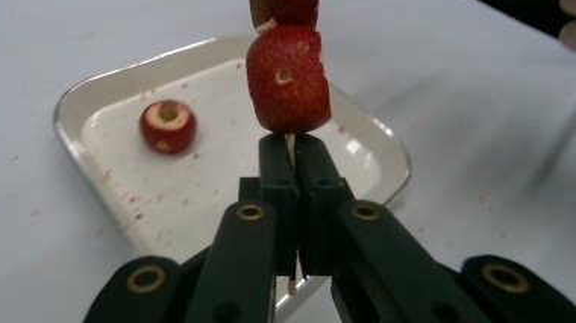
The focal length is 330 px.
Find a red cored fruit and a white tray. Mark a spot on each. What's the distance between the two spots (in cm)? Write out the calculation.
Red cored fruit: pixel (284, 67), depth ≈ 8.5 cm
White tray: pixel (165, 193), depth ≈ 16.1 cm
Difference in the image plane ≈ 6.8 cm
Depth difference = 16.1 - 8.5 = 7.6 cm
Total distance = √(difference in the image plane² + depth difference²) = √(6.8² + 7.6²) = 10.2 cm
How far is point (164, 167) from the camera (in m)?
0.170
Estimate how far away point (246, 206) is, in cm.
7.3
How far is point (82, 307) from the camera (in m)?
0.127
